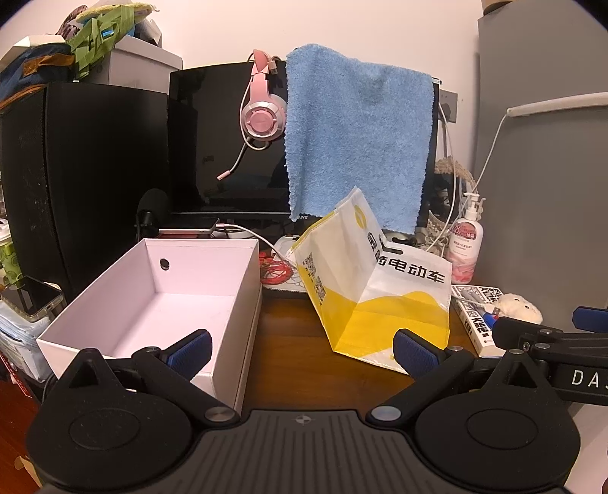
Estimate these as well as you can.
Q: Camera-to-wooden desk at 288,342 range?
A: 39.6 centimetres.
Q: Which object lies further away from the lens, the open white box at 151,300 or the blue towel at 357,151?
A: The blue towel.
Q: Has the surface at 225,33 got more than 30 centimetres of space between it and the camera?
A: Yes.
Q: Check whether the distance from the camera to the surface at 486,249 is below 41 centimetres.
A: No.
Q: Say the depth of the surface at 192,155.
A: 55.6 centimetres.
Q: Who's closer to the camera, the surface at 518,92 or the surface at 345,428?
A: The surface at 345,428.
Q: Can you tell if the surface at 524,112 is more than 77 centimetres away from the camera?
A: No.
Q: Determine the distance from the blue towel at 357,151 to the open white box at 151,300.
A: 49.3 centimetres.
